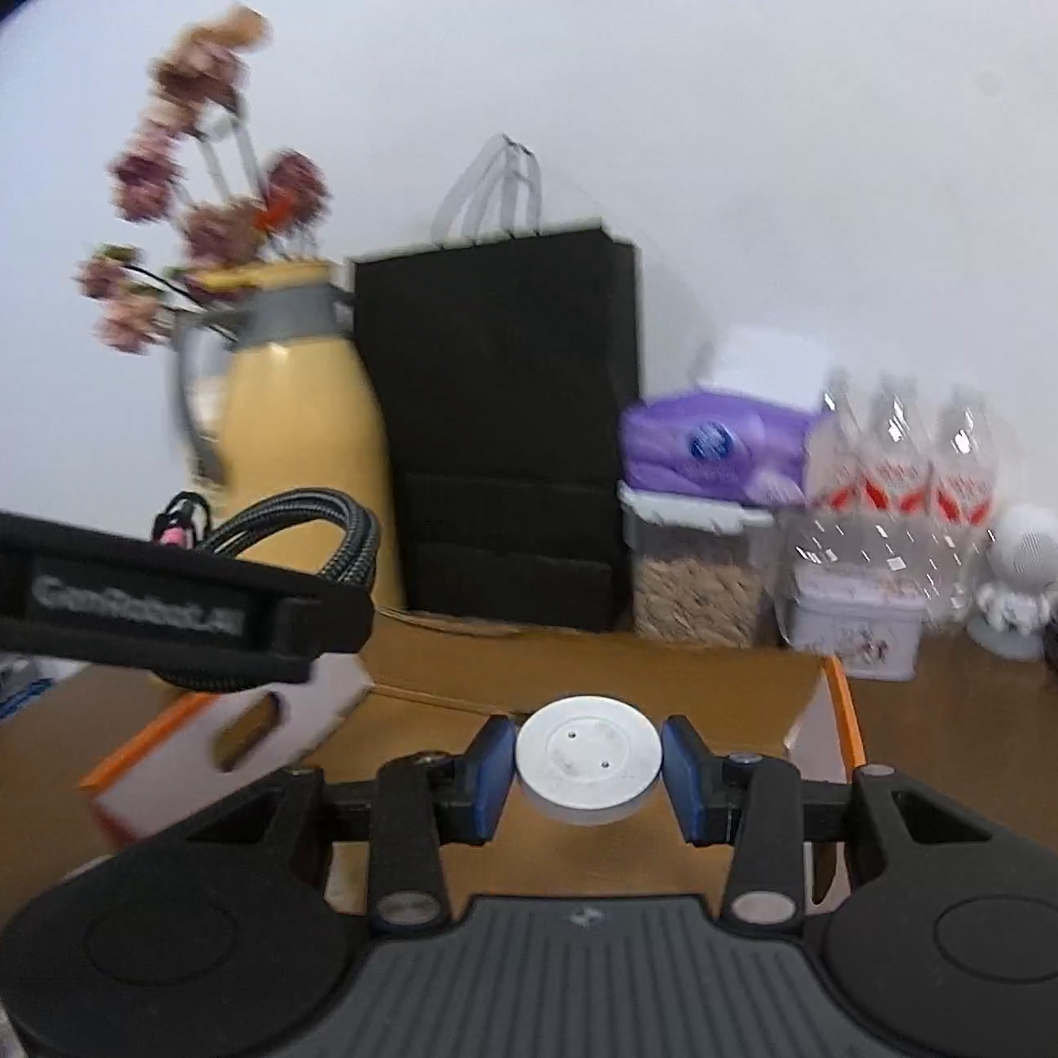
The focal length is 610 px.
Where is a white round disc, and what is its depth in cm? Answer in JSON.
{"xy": [588, 754], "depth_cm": 12.7}
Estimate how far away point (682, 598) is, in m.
0.450
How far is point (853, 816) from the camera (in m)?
0.084
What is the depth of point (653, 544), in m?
0.449
